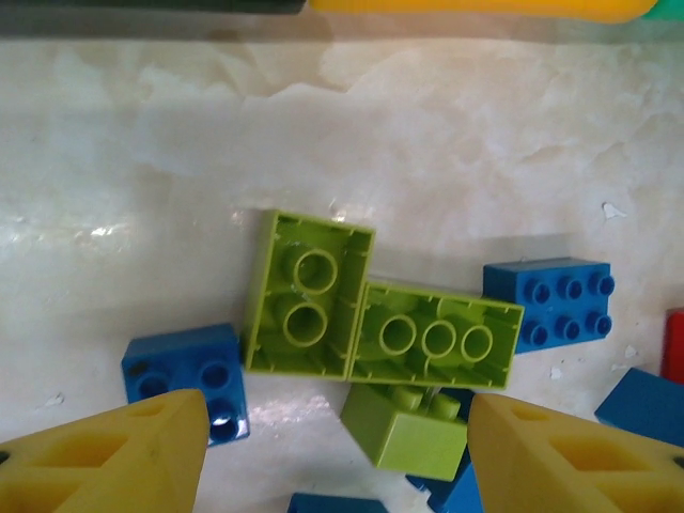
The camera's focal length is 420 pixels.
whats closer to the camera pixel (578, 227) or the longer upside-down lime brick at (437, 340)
the longer upside-down lime brick at (437, 340)
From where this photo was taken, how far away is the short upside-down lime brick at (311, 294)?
~13.2 centimeters
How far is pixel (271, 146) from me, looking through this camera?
~13.7 centimeters
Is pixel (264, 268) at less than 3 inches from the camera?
no
